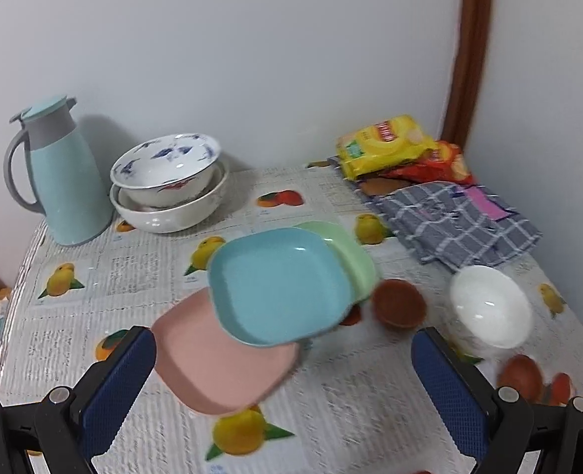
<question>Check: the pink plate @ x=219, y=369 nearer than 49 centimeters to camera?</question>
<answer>yep</answer>
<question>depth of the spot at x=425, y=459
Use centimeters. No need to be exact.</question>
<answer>About 22 centimeters.</answer>
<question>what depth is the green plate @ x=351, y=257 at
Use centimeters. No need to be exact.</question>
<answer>Roughly 42 centimeters from the viewpoint.</answer>
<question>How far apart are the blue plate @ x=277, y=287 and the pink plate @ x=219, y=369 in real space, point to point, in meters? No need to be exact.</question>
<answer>roughly 0.11 meters</answer>
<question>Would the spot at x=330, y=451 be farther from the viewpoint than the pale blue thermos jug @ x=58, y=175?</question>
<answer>nope</answer>
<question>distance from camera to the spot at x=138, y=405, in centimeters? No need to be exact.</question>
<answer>About 26 centimeters from the camera.</answer>
